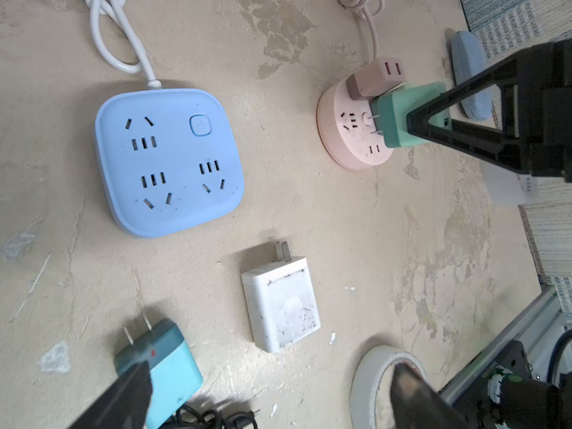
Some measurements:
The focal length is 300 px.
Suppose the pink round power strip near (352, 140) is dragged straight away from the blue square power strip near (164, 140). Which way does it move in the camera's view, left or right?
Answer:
right
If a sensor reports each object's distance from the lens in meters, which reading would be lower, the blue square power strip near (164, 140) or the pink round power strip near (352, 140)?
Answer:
the blue square power strip
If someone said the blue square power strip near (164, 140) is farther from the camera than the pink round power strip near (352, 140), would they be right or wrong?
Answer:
wrong
